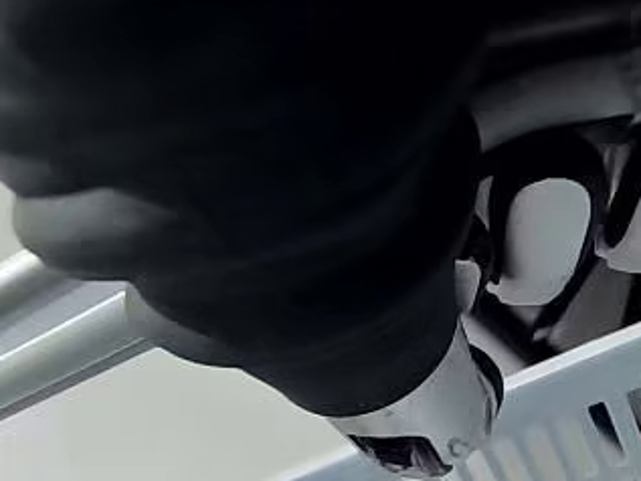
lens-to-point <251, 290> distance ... 2.8 inches.
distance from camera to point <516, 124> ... 3.3 inches.
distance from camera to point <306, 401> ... 3.7 inches.
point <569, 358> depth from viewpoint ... 10.3 inches.
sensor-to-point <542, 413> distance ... 10.3 inches.
